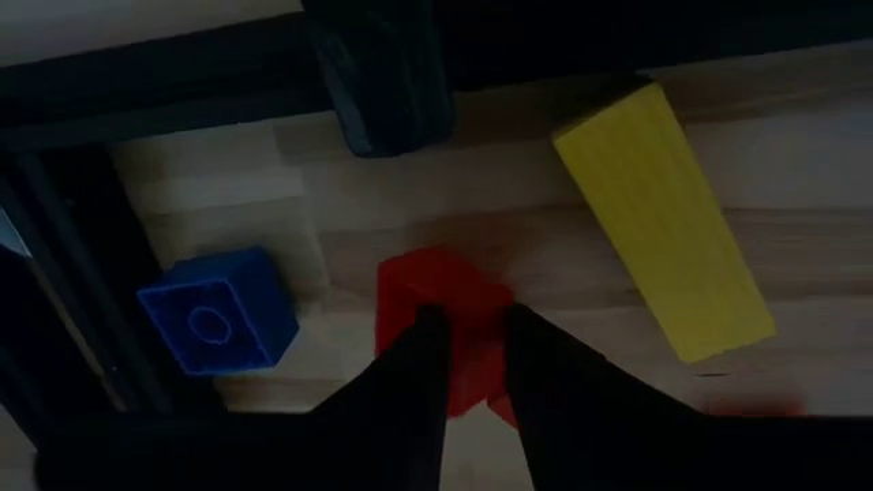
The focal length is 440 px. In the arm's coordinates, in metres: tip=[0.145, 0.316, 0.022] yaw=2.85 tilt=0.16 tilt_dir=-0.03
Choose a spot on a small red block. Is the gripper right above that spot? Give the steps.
Small red block: at (471, 289)
Where the gripper would land: (481, 317)
Gap right in the image ≈ -0.003 m
Gap up in the image ≈ 0.004 m
Image right, in the arm's axes = (cos(yaw), sin(yaw)) = (cos(2.85), sin(2.85)) = (-0.958, 0.287)
Image up, in the arm's axes = (-sin(yaw), cos(yaw)) = (-0.287, -0.958)
Move = gap right × image right + gap up × image up = -0.003 × (-0.958, 0.287) + 0.004 × (-0.287, -0.958) = (0.002, -0.005) m
New position = tip + move = (0.145, 0.316) + (0.002, -0.005) = (0.147, 0.311) m
Length of the move = √(0.002² + (-0.005)²) = 0.005 m
Lined up (within 0.02 m)? 0.005 < 0.02, so yes
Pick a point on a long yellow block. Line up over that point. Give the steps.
Long yellow block: at (663, 217)
Where the gripper would land: (481, 317)
Gap right in the image ≈ 0.040 m
Gap up in the image ≈ 0.028 m
Image right, in the arm's axes = (cos(yaw), sin(yaw)) = (cos(2.85), sin(2.85)) = (-0.958, 0.287)
Image up, in the arm's axes = (-sin(yaw), cos(yaw)) = (-0.287, -0.958)
Move = gap right × image right + gap up × image up = 0.040 × (-0.958, 0.287) + 0.028 × (-0.287, -0.958) = (-0.046, -0.015) m
New position = tip + move = (0.145, 0.316) + (-0.046, -0.015) = (0.099, 0.301) m
Length of the move = √((-0.046)² + (-0.015)²) = 0.048 m
Lined up before the move (within 0.02 m)? 0.048 ≥ 0.02, so no
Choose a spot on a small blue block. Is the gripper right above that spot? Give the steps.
Small blue block: at (216, 325)
Where the gripper would land: (481, 317)
Gap right in the image ≈ -0.077 m
Gap up in the image ≈ -0.010 m
Image right, in the arm's axes = (cos(yaw), sin(yaw)) = (cos(2.85), sin(2.85)) = (-0.958, 0.287)
Image up, in the arm's axes = (-sin(yaw), cos(yaw)) = (-0.287, -0.958)
Move = gap right × image right + gap up × image up = -0.077 × (-0.958, 0.287) + (-0.010) × (-0.287, -0.958) = (0.077, -0.013) m
New position = tip + move = (0.145, 0.316) + (0.077, -0.013) = (0.222, 0.303) m
Length of the move = √(0.077² + (-0.013)²) = 0.078 m
Lined up (within 0.02 m)? 0.078 ≥ 0.02, so no
